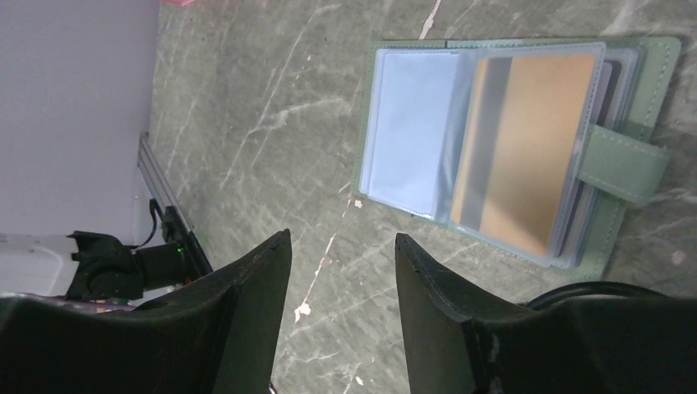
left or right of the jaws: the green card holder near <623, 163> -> For alignment with the green card holder near <623, 163>, the direction of travel is right.
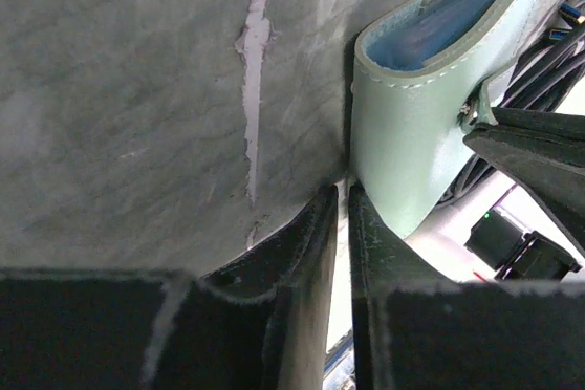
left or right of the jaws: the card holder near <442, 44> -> For alignment with the card holder near <442, 44>, the direction of travel is right.
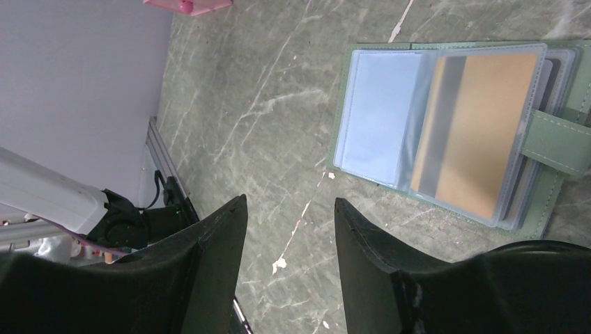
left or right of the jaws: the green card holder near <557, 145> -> For alignment with the green card holder near <557, 145>, the direction of travel is right.
